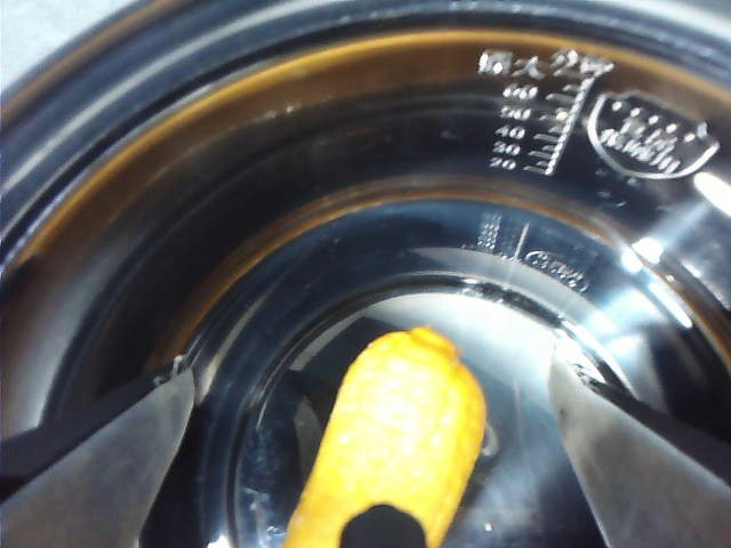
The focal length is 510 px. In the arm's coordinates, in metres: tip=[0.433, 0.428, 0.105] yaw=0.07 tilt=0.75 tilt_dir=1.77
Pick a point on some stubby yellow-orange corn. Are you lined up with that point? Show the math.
Stubby yellow-orange corn: pixel (399, 438)
Spot straight below the gripper: (374, 371)
Error right in the image ≈ 0.008 m
Error up in the image ≈ -0.018 m
Image right, in the arm's axes = (cos(yaw), sin(yaw)) = (cos(0.07), sin(0.07)) = (0.998, 0.070)
Image up, in the arm's axes = (-sin(yaw), cos(yaw)) = (-0.070, 0.998)
Move = error right · image right + error up · image up = 0.008 · (0.998, 0.070) + (-0.018) · (-0.070, 0.998) = (0.009, -0.017) m
Target = tip + move = (0.433, 0.428) + (0.009, -0.017) = (0.442, 0.411) m
Length of the move = √(0.009² + (-0.017)²) = 0.019 m
Lined up (within 0.02 m)? 0.019 < 0.02, so yes
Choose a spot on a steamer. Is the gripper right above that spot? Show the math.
Steamer: pixel (343, 148)
Spot straight below the gripper: (374, 371)
Error right in the image ≈ -0.008 m
Error up in the image ≈ 0.060 m
Image right, in the arm's axes = (cos(yaw), sin(yaw)) = (cos(0.07), sin(0.07)) = (0.998, 0.070)
Image up, in the arm's axes = (-sin(yaw), cos(yaw)) = (-0.070, 0.998)
Move = error right · image right + error up · image up = -0.008 · (0.998, 0.070) + 0.060 · (-0.070, 0.998) = (-0.012, 0.059) m
Target = tip + move = (0.433, 0.428) + (-0.012, 0.059) = (0.421, 0.487) m
Length of the move = √((-0.012)² + 0.059²) = 0.060 m
Lined up (within 0.02 m)? 0.060 ≥ 0.02, so no
